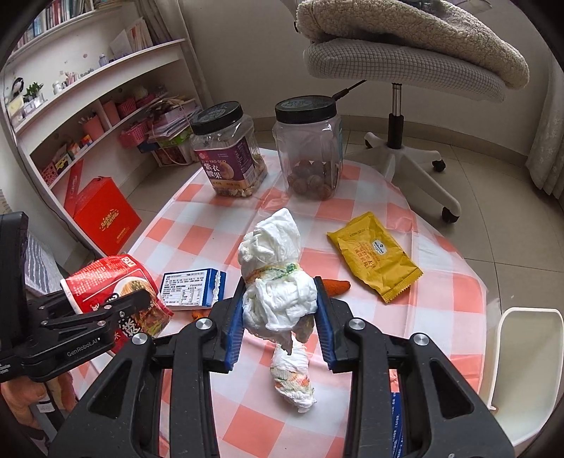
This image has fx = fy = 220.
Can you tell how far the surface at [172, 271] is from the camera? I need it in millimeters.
324 mm
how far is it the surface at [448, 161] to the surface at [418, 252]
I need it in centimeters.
86.5 cm
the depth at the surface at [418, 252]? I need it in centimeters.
25.4 cm
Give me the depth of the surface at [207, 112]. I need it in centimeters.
32.5 cm
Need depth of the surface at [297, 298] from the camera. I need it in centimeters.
9.5 cm
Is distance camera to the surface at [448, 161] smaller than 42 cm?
No
